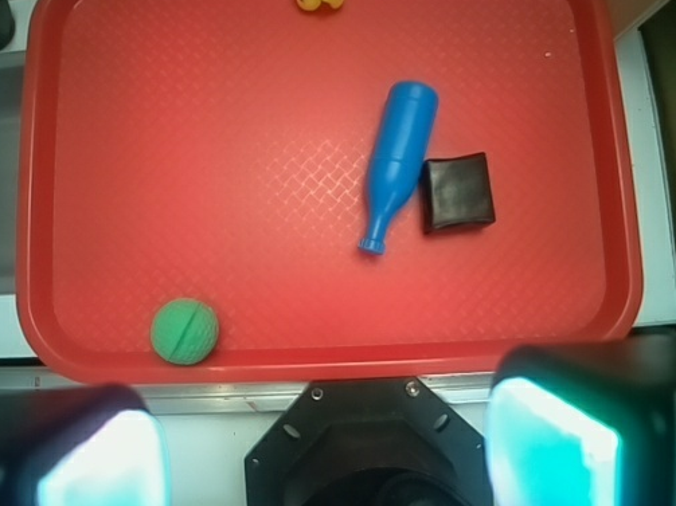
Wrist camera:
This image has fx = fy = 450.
Q1. How far is the green ball near [184, 330] from me, looking through this camera? Reply in plain English.
A1. About 24.7 cm.

Q2. How far is point [651, 35] from me, looking through this camera? Reply in plain English.
A2. About 30.8 cm.

Q3. How far is the red tray near [192, 128] from me, looking through this camera? Reply in plain English.
A3. About 30.1 cm.

Q4. How far is the black block near [458, 193] from me, looking through this camera? Reply in plain English.
A4. About 28.4 cm.

Q5. How far is the blue bowling-pin toy near [395, 160] from me, looking through this camera? Reply in plain English.
A5. About 27.7 cm.

Q6. How far is point [567, 125] from me, looking through this camera? Reply in plain English.
A6. About 30.4 cm.

